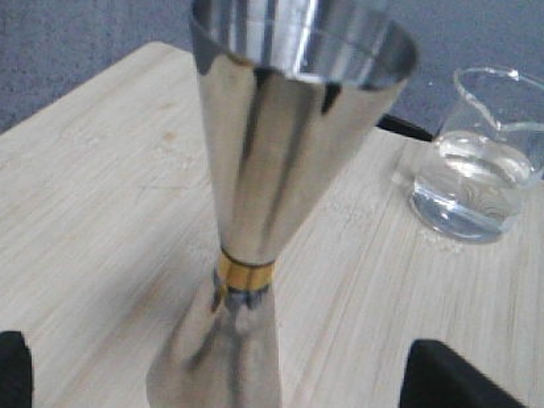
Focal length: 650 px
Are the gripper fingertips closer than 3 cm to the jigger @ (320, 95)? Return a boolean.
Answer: false
